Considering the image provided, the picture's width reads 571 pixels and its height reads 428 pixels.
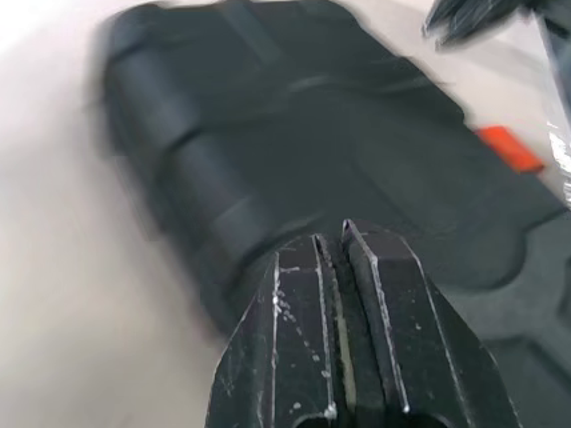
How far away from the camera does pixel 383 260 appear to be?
0.07 m

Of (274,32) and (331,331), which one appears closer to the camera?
(331,331)

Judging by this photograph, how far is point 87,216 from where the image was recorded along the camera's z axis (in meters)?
0.17

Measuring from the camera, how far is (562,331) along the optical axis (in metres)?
0.16

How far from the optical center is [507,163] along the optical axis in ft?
0.73

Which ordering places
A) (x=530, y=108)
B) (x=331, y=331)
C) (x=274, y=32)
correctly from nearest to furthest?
(x=331, y=331), (x=274, y=32), (x=530, y=108)

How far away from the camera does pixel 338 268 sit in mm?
82

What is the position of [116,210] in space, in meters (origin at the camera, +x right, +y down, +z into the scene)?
(-0.057, -0.001, 0.178)

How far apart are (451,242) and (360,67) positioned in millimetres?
106

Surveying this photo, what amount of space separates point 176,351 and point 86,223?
0.179 ft

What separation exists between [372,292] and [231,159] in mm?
107

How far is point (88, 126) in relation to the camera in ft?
0.66

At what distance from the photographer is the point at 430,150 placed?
0.21 meters

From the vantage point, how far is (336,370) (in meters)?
0.06

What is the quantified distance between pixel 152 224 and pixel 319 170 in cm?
5.9

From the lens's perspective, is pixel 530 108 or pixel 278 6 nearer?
pixel 278 6

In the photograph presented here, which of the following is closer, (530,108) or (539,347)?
(539,347)

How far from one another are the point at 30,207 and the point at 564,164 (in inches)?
12.01

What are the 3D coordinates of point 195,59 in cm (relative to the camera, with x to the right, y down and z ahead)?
(-3.5, -6.0, 20.3)

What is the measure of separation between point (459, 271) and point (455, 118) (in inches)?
3.89

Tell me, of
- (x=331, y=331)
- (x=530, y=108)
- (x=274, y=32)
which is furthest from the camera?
(x=530, y=108)

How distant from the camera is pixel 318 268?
73 mm

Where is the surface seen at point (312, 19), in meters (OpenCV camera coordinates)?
(0.014, -0.096, 0.261)
